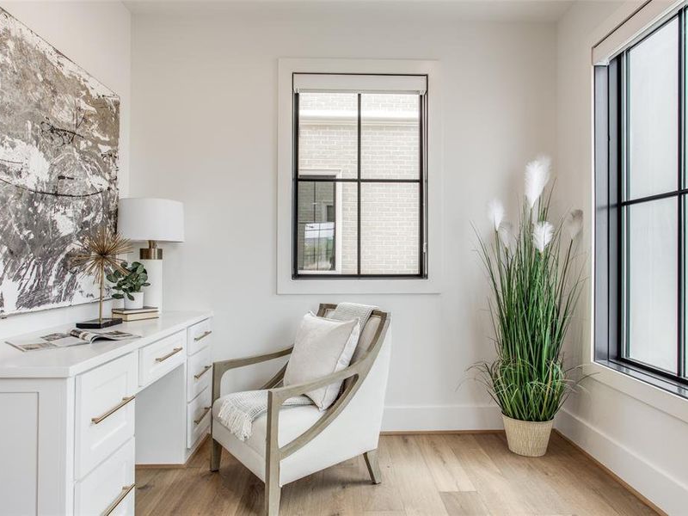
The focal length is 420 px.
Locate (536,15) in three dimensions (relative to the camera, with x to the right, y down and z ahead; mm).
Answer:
(1232, -1550, 2629)

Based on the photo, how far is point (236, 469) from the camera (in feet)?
7.21

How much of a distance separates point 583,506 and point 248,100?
9.33 ft

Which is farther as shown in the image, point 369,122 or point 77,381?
point 369,122

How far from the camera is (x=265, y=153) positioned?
2675 mm

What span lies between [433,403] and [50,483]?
2.06 m

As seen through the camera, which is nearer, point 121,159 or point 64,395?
point 64,395

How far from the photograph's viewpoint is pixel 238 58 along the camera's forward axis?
2.67 meters

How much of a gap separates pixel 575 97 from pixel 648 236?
38.6 inches

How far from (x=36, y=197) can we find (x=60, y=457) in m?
1.15

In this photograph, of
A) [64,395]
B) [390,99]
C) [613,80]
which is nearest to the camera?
[64,395]

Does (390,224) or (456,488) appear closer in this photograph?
(456,488)

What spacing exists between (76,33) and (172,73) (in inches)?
23.0

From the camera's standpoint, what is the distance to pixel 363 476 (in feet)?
6.95

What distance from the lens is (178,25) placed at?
2.67 meters

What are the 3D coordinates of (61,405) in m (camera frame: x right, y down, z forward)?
(-0.83, 0.43, 1.24)

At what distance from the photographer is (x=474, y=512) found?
181 centimetres

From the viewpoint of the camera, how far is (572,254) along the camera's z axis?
2482 millimetres

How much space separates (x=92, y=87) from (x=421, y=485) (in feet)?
8.79

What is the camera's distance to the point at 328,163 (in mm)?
2738

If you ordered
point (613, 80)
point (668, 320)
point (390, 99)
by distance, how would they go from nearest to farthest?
point (668, 320), point (613, 80), point (390, 99)

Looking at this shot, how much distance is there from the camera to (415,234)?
2.75 meters

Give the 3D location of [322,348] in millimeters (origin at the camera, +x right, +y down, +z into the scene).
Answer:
(-100, 435, 1995)
